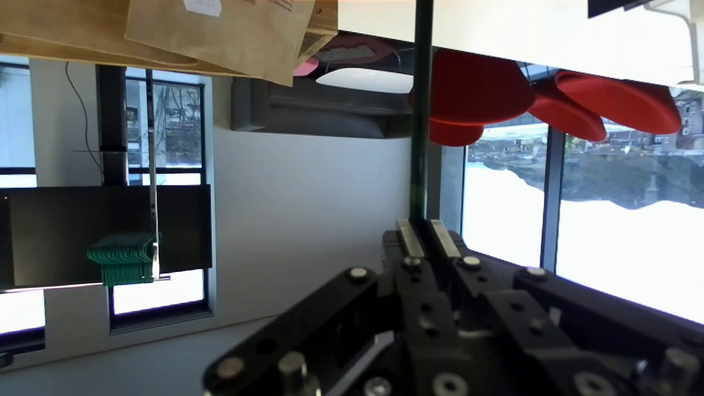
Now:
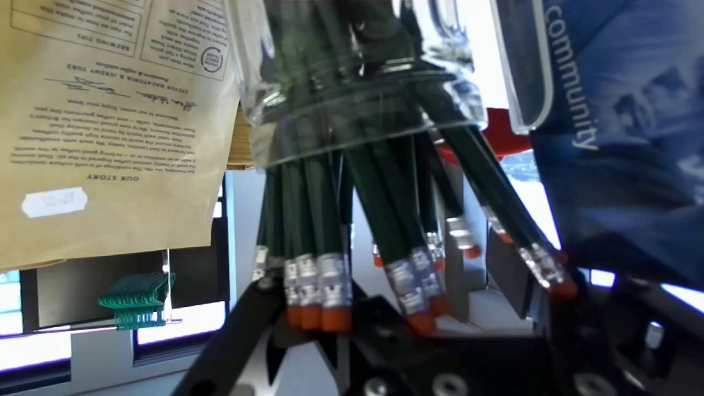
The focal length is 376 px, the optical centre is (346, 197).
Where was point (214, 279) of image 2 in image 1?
[196, 245]
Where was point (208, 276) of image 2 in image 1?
[189, 244]
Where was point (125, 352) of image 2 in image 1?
[101, 321]
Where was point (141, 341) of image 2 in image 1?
[117, 311]
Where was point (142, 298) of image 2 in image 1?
[131, 253]
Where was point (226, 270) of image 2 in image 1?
[208, 237]
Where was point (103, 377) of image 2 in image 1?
[79, 345]
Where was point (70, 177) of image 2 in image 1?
out of view
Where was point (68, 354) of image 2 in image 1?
[41, 322]
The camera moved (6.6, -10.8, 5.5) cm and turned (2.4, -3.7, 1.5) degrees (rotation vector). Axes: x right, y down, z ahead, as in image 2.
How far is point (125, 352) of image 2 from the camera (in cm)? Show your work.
In image 1: (101, 321)
Lens distortion: small
With the camera's turn undone = (101, 321) rotated by (-2.4, 3.7, -1.5) degrees = (134, 339)
Parallax in y = 339 − 352 = -13 px
Pixels from centre = 339 − 197 = 142 px
Depth = (focal length × move down − pixels from centre × move ahead) / parallax = (376 × (-10.8) − 142 × 5.5) / (-13) = (-4060.8 − 781) / (-13) = -4841.8 / (-13) = 372.4 cm
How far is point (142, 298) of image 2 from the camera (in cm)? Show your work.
In image 1: (131, 253)
Lens distortion: small
With the camera's turn undone = (131, 253) rotated by (-2.4, 3.7, -1.5) degrees = (162, 272)
Parallax in y = 272 − 298 = -26 px
Pixels from centre = 272 − 197 = 75 px
Depth = (focal length × move down − pixels from centre × move ahead) / parallax = (376 × (-10.8) − 75 × 5.5) / (-26) = (-4060.8 − 412.5) / (-26) = -4473.3 / (-26) = 172.1 cm
